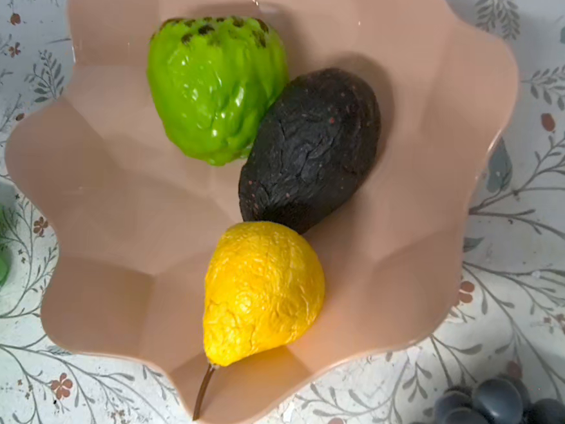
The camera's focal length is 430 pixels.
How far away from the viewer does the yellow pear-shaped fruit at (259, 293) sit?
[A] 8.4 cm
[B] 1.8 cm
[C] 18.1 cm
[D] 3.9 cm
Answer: [C] 18.1 cm
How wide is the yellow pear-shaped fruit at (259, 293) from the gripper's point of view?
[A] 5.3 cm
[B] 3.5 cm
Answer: [A] 5.3 cm
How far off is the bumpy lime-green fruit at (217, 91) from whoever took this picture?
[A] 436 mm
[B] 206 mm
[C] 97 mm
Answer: [B] 206 mm
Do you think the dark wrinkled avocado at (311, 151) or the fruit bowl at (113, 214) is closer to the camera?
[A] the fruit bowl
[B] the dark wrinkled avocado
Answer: [B] the dark wrinkled avocado
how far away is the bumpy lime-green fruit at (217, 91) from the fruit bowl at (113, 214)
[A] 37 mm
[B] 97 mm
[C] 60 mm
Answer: [B] 97 mm
